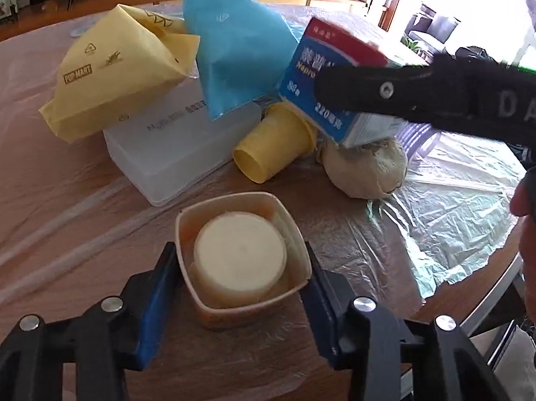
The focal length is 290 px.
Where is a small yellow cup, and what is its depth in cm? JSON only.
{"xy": [284, 135], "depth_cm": 13.9}
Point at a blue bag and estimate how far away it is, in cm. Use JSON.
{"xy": [248, 45], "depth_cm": 12.6}
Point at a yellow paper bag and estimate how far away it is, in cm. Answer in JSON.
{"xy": [136, 53], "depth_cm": 10.7}
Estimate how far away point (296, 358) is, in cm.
9.6
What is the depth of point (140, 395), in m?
0.08
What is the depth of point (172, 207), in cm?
13.4
